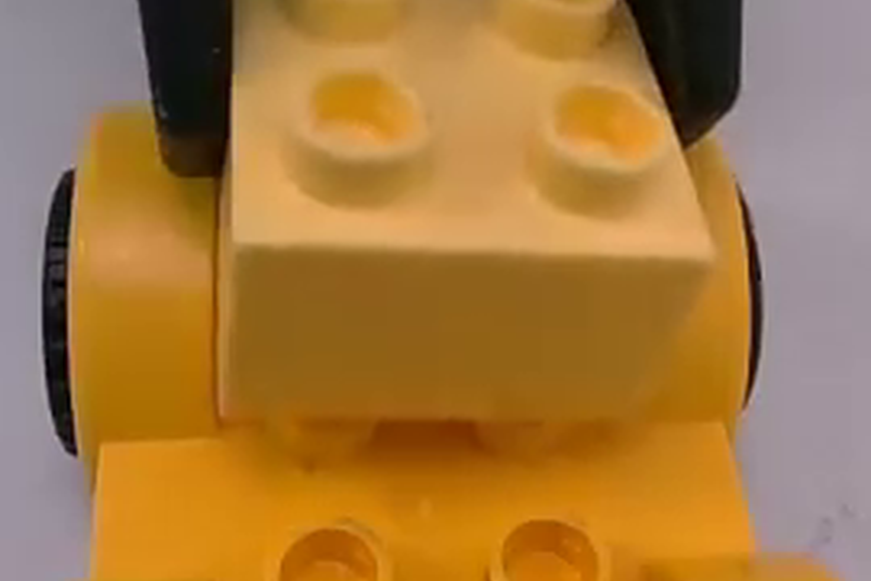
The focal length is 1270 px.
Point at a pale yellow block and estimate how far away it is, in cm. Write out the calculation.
Pixel: (456, 214)
Endpoints: (227, 172), (688, 172)
Size in the image = 688 - 227 = 461 px
True size ≈ 3.2 cm
Depth = focal length × true size / size in the image = 1270 × 3.2 / 461 = 8.8 cm
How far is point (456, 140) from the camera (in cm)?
8.9
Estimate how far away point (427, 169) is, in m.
0.086
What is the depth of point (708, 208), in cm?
10.5
